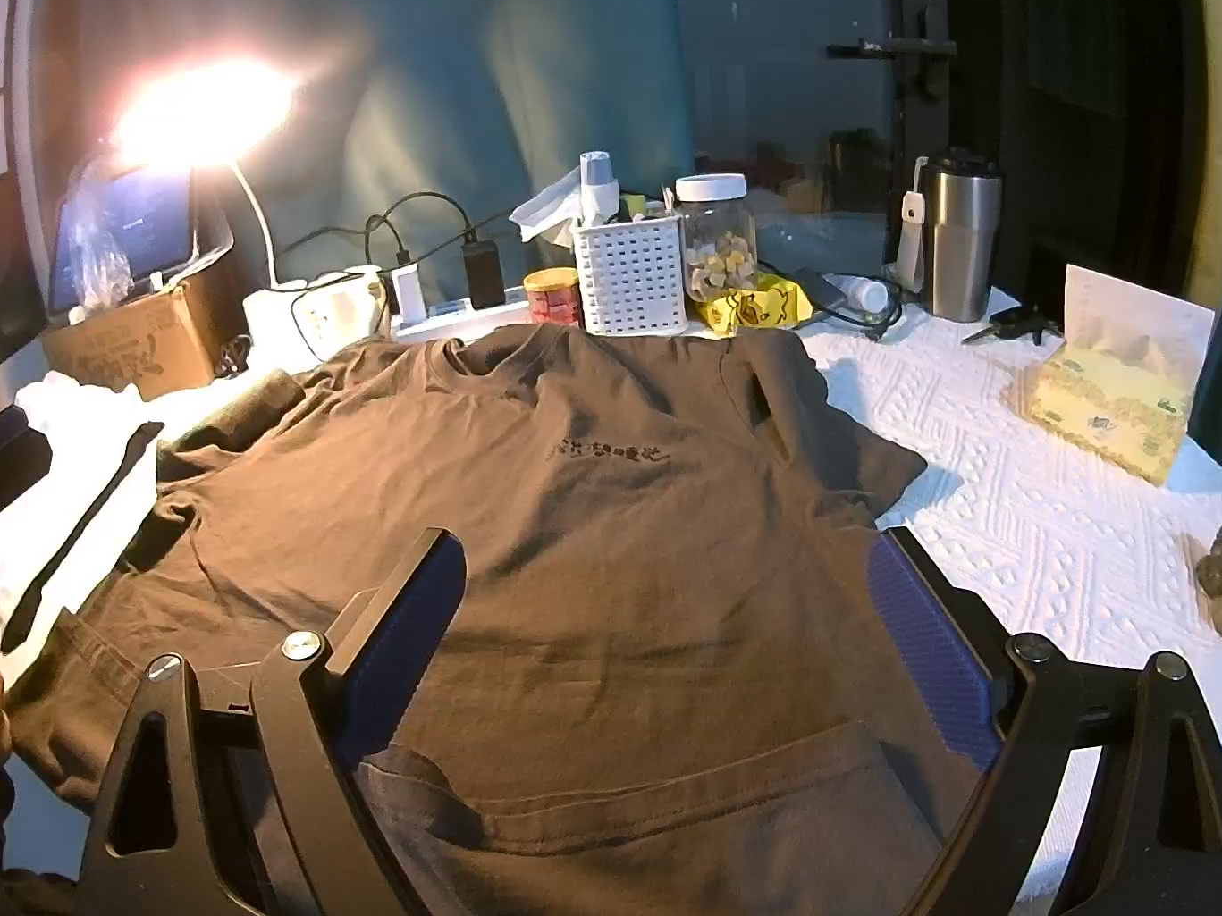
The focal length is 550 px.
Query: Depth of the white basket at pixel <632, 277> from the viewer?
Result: 49.2 centimetres
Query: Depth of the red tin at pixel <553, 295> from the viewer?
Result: 51.1 centimetres
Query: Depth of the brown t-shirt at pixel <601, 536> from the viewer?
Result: 28.5 centimetres
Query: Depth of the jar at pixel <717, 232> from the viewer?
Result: 48.4 centimetres
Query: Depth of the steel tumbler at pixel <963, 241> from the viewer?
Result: 45.9 centimetres
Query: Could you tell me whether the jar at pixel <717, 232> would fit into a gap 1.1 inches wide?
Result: No
